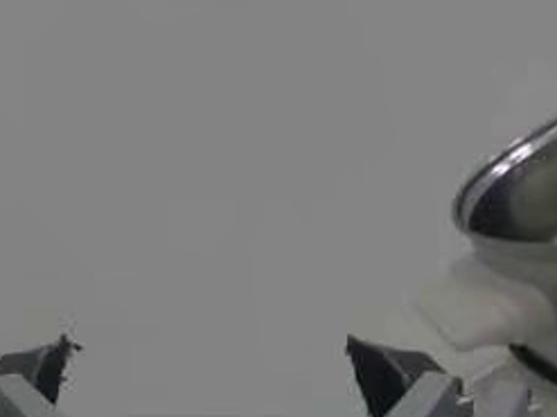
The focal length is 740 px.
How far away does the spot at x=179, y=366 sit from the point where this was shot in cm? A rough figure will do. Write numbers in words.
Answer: sixty-six centimetres
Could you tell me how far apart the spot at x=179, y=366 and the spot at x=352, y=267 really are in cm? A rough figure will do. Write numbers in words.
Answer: eighteen centimetres
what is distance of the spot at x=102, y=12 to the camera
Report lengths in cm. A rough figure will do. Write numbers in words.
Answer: sixty-one centimetres
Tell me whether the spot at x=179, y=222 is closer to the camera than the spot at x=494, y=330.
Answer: no
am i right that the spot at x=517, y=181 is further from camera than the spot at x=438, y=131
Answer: no
